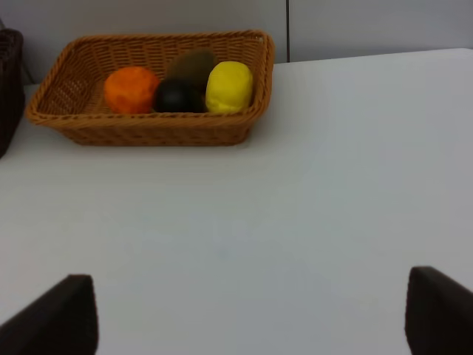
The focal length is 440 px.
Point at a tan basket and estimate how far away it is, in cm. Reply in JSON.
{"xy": [68, 103], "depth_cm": 60.5}
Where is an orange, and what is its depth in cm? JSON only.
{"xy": [130, 86], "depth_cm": 54.9}
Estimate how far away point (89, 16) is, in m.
0.676
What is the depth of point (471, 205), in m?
0.457
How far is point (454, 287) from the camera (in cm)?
10.2
